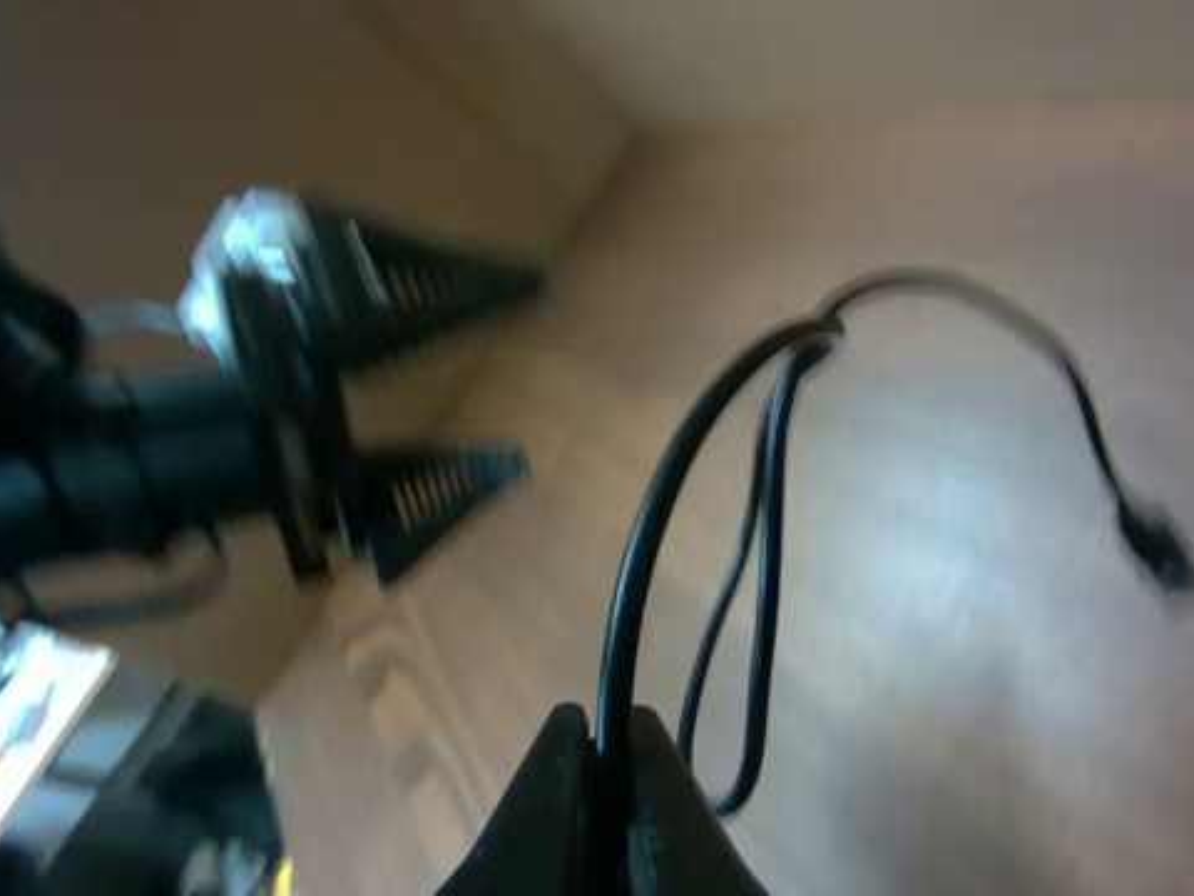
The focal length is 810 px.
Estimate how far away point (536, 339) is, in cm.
85.2
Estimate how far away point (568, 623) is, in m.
0.601
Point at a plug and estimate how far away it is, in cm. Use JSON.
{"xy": [1150, 533], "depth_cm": 35.4}
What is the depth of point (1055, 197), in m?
0.473
